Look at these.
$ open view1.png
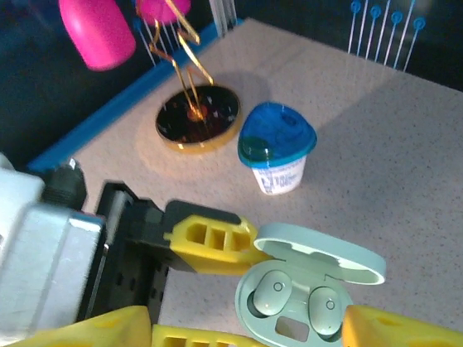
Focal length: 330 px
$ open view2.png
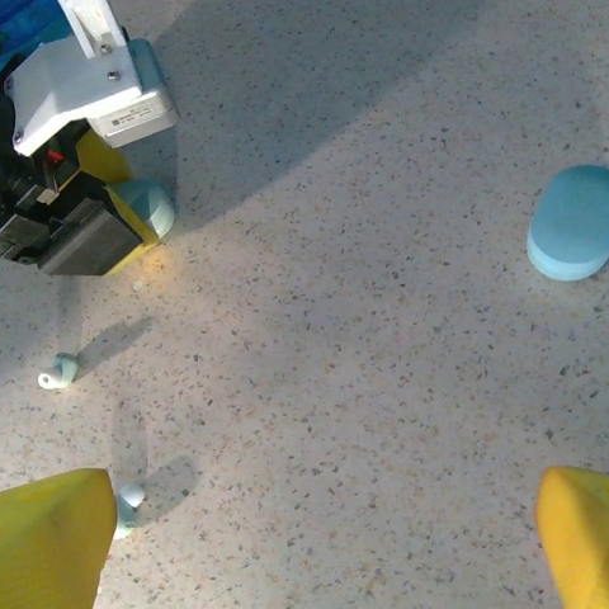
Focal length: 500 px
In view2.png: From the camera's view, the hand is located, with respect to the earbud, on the right.
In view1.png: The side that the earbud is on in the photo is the right.
